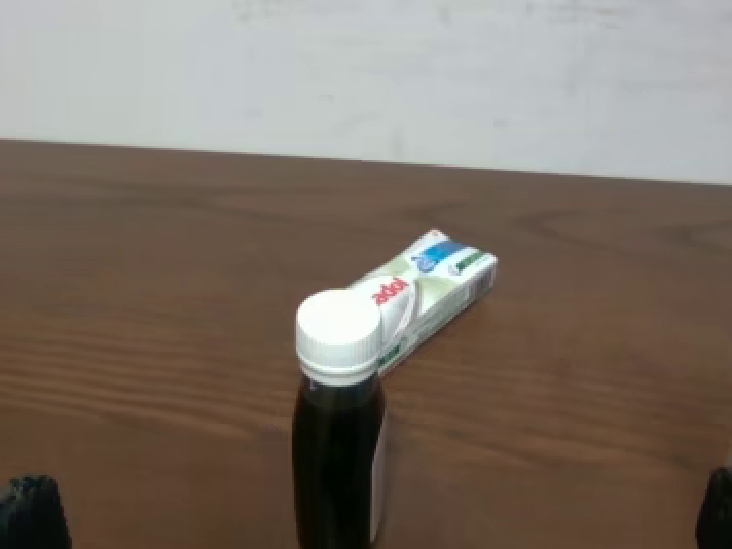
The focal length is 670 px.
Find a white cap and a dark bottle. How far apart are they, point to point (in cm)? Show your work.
White cap: pixel (342, 338), depth: about 22.6 cm
Dark bottle: pixel (342, 397), depth: about 23.4 cm
Gap across the image: about 2.2 cm
Depth gap = 23.4 - 22.6 = 0.8 cm
Straight-line distance = sqrt(gap across the image^2 + depth gap^2) = sqrt(2.2^2 + 0.8^2) = 2.3 cm
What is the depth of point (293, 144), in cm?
62.6
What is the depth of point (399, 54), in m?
0.569
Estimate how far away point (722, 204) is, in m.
0.559
